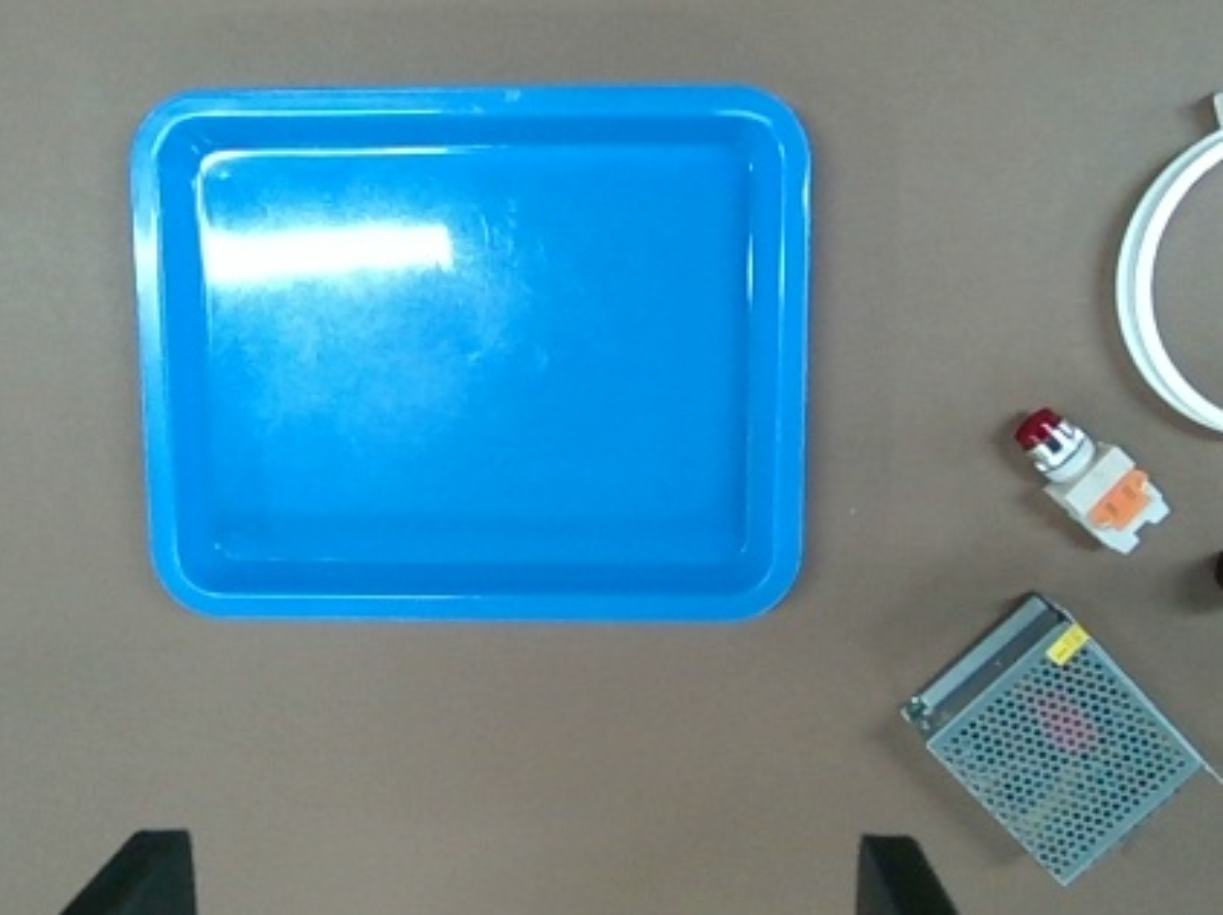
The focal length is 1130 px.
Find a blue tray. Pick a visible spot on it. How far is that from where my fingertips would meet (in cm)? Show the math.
Where the fingertips would meet: at (525, 897), depth ~ 16.4 cm
Blue tray: at (474, 341), depth ~ 58.8 cm
Ahead = object depth - fingertip depth = 58.8 - 16.4 = 42.4 cm
Right of the fingertips ~ -5.3 cm
Down from the fingertips ~ -13.0 cm
Total distance = sqrt(ahead**2 + right**2 + down**2) = sqrt(42.4**2 + (-5.3)**2 + (-13.0)**2) = 44.7 cm
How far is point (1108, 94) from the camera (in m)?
0.567
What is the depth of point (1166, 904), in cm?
62.5
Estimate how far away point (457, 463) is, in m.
0.597
